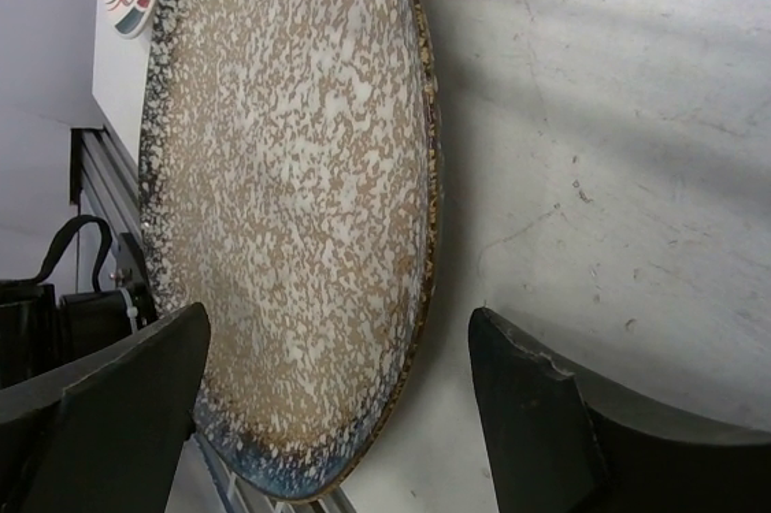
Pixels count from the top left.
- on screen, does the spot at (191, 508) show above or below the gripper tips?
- Below.
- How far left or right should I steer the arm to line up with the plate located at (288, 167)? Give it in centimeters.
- Left: 2.5 centimeters.
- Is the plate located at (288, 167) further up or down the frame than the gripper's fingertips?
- Up.
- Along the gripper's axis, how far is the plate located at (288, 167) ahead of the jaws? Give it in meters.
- 0.090 meters.
